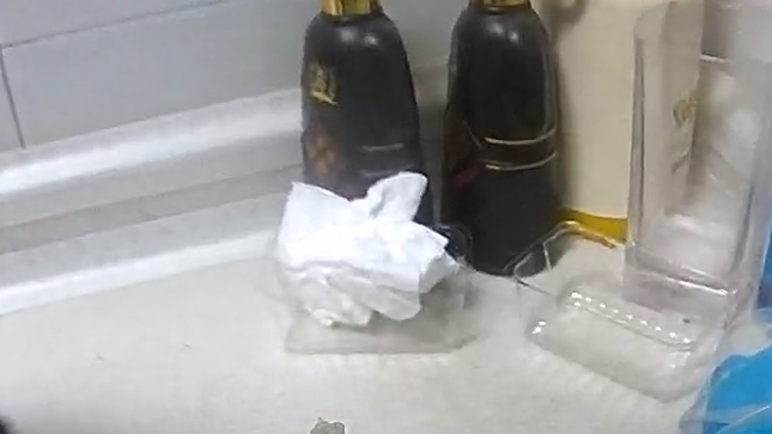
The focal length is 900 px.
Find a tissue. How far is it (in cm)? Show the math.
Location: (353, 260)
Edge pixels: (276, 260), (445, 243)
Apparent size = √((445 - 276)² + (260 - 243)²) = 170 px
Real size ≈ 6.5 cm
Depth = focal length · real size / apparent size = 900 · 6.5 / 170 = 34.4 cm
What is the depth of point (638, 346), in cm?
32.0
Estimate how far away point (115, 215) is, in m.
0.393
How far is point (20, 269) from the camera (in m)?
0.390
